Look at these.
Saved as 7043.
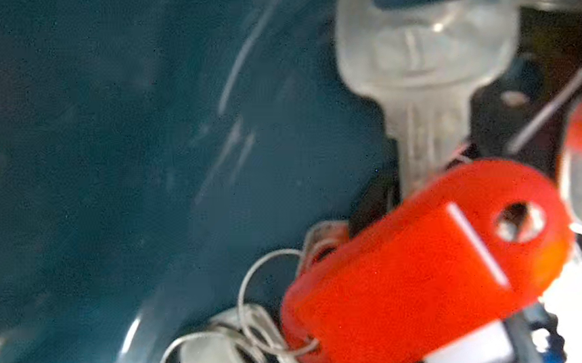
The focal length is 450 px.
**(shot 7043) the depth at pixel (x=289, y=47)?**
Around 7.6 centimeters.

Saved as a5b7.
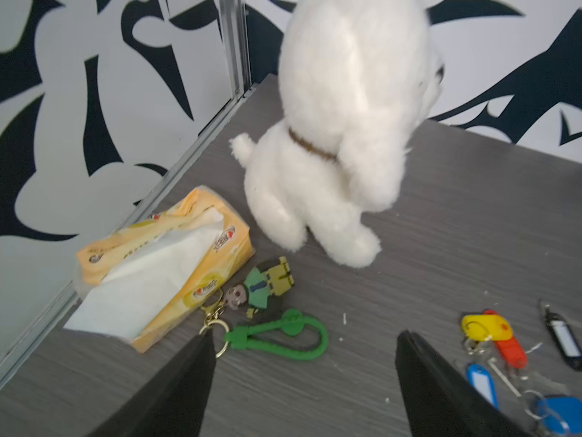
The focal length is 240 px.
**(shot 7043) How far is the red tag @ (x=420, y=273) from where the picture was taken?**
Roughly 6.1 centimeters from the viewpoint.

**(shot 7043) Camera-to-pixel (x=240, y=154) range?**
I'd estimate 7.9 centimeters.

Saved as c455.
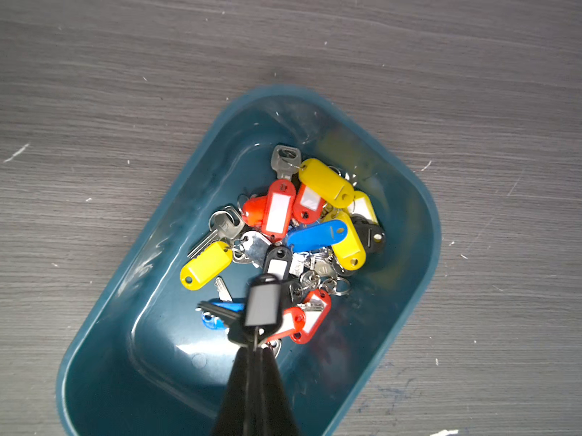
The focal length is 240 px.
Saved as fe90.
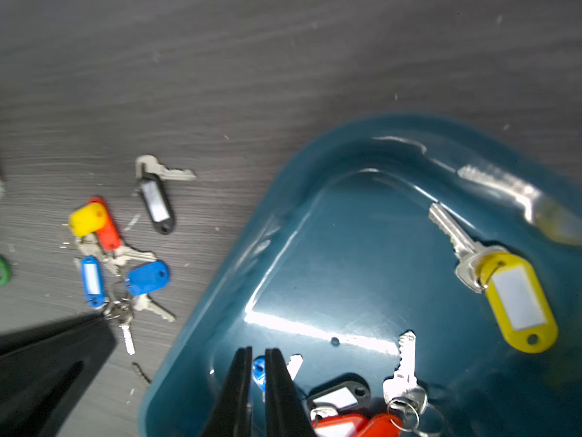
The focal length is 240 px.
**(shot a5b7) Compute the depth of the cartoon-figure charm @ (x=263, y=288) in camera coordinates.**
23.6 centimeters, roughly.

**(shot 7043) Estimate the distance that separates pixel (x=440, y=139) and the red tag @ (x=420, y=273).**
Around 2.1 centimeters, point to point.

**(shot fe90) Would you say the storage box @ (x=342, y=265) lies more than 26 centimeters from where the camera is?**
no

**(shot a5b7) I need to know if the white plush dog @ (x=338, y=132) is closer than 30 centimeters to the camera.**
yes

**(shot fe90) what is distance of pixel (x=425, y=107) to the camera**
About 13.9 centimeters from the camera.

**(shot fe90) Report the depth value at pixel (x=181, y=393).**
Estimated at 17.3 centimeters.

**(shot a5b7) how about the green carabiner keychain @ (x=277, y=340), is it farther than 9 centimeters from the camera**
yes

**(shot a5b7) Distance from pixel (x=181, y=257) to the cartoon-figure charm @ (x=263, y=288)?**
~7.9 centimeters

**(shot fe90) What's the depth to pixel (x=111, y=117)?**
Estimated at 18.9 centimeters.

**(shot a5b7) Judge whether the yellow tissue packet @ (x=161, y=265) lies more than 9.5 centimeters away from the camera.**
yes

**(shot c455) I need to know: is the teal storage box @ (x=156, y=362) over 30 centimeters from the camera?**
no

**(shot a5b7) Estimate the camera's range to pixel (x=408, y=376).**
It's 8.6 centimeters away.

